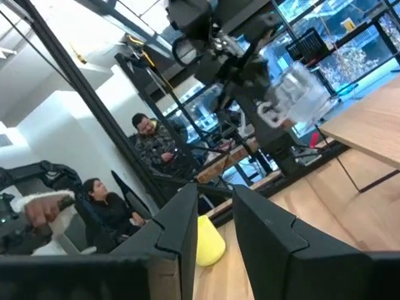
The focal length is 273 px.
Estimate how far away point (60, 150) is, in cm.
379.0
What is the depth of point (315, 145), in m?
0.790
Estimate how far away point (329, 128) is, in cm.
43.7
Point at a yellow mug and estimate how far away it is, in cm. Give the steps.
Pixel: (210, 241)
Edges: (210, 265), (212, 223)
Apparent size = sqrt((212 - 210)^2 + (265 - 223)^2) = 42 px
Real size ≈ 9.2 cm
Distance = focal length * real size / apparent size = 273 * 9.2 / 42 = 59.8 cm
